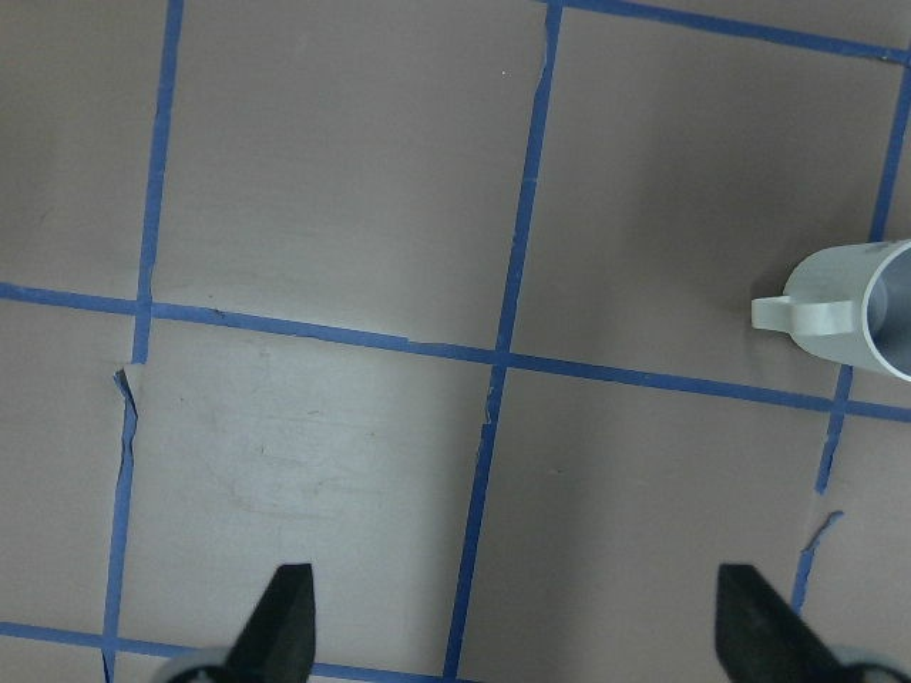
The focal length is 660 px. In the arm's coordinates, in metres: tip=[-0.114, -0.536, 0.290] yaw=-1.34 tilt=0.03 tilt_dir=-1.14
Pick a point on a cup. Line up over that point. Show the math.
Cup: at (856, 306)
Spot straight below the gripper: (463, 385)
Error right in the image: about 0.212 m
Error up in the image: about 0.057 m
Image right, in the arm's axes = (cos(yaw), sin(yaw)) = (cos(-1.34), sin(-1.34)) = (0.229, -0.973)
Image up, in the arm's axes = (-sin(yaw), cos(yaw)) = (0.973, 0.229)
Move = error right * image right + error up * image up = 0.212 * (0.229, -0.973) + 0.057 * (0.973, 0.229) = (0.104, -0.193) m
New position = tip + move = (-0.114, -0.536) + (0.104, -0.193) = (-0.010, -0.729) m
Length of the move = sqrt(0.104^2 + (-0.193)^2) = 0.219 m
Lined up before moving (within 0.02 m)? 0.219 >= 0.02, so no
